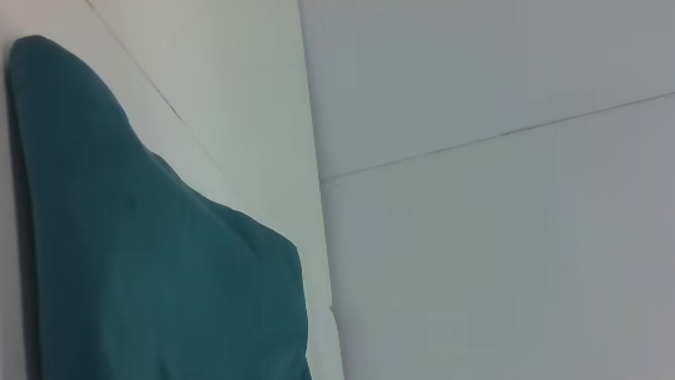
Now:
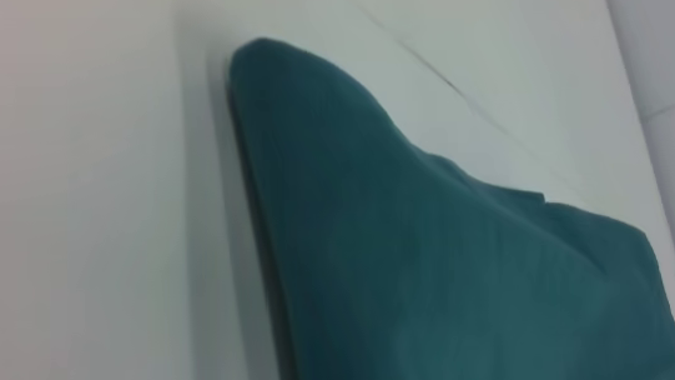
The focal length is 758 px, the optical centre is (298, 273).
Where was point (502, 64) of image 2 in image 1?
[216, 107]
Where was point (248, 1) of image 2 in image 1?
[28, 6]
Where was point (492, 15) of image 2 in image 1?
[214, 67]
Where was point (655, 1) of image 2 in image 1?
[343, 90]
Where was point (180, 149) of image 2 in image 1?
out of view
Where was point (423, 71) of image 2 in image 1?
[154, 95]
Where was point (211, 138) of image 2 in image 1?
out of view
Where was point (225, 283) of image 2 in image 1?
out of view
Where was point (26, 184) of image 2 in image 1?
out of view
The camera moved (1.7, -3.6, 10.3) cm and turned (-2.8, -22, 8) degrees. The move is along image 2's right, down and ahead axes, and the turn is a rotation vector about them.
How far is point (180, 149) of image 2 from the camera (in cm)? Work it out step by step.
Match in image 1: out of view, so can't triangulate
Depth ≈ 22.6 cm
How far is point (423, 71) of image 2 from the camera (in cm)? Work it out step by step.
Match in image 1: (154, 95)
Lens distortion: small
Corrected for the turn = (154, 95) rotated by (2.8, 22, -8) degrees = (421, 58)
Shift in y = 58 − 71 = -13 px
Pixels from centre = 58 − 273 = -215 px
Depth = (focal length × move down − pixels from centre × move ahead) / shift = (758 × (-3.6) − (-215) × 10.3) / (-13) = (-2728.8 − (-2214.5)) / (-13) = -514.3 / (-13) = 39.6 cm
